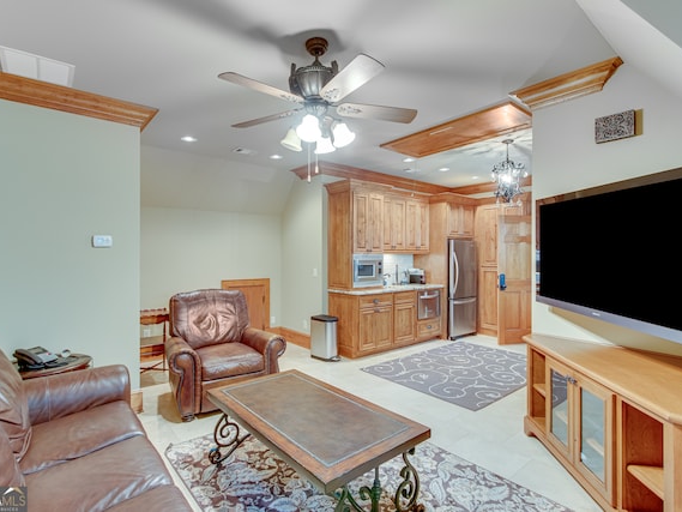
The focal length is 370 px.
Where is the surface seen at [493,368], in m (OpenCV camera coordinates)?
(1.91, 1.41, 4.64)

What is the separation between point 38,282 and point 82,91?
155cm

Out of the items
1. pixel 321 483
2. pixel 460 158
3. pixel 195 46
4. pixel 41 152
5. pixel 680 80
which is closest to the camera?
pixel 321 483

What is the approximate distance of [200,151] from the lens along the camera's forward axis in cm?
460

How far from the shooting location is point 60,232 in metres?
2.95

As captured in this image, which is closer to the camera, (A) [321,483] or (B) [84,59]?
(A) [321,483]

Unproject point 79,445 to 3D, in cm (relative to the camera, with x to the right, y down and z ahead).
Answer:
(-127, 92, 176)

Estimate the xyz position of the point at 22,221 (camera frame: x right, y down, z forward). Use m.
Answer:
(-2.48, -0.27, 2.80)

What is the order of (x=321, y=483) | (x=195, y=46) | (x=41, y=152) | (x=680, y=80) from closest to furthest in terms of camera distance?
(x=321, y=483), (x=680, y=80), (x=195, y=46), (x=41, y=152)

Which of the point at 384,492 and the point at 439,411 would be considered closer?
the point at 384,492

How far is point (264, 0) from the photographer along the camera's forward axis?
1845mm

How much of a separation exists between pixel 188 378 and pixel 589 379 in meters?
2.89

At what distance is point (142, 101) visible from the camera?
3055 millimetres

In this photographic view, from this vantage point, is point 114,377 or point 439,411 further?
point 439,411

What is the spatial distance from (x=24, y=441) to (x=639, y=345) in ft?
11.4

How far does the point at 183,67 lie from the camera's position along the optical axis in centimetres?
251

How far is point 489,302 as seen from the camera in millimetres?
6601

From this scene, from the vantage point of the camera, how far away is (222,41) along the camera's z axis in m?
2.20

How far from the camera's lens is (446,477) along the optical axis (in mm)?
2343

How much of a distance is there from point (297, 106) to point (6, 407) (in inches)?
109

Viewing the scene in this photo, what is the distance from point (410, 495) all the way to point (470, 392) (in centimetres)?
206

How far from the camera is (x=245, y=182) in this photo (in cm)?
546

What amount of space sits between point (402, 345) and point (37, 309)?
4.46 metres
